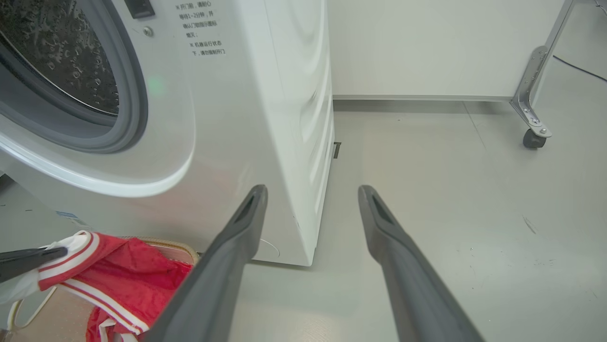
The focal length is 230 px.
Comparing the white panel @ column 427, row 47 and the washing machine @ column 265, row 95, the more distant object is the white panel.
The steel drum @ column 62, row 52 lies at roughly 49 centimeters from the camera.
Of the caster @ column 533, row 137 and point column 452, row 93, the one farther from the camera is point column 452, row 93.
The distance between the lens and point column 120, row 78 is 25 centimeters.
